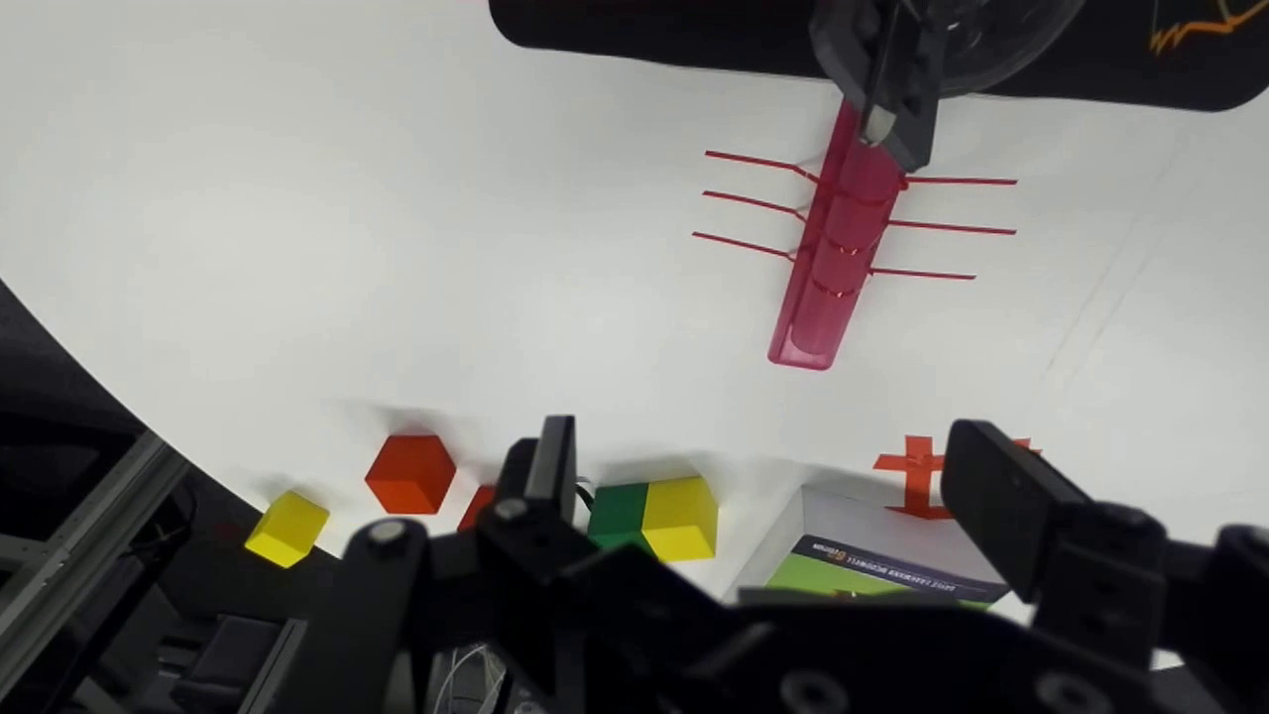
If the green cube @ (615, 504) is going to bump into the yellow cube @ (284, 536) by moving sideways, it has to move which way in the picture, left or right?
left

After rotating the image 360 degrees, does the yellow cube @ (284, 536) appear to the left of the green cube @ (615, 504)?
yes

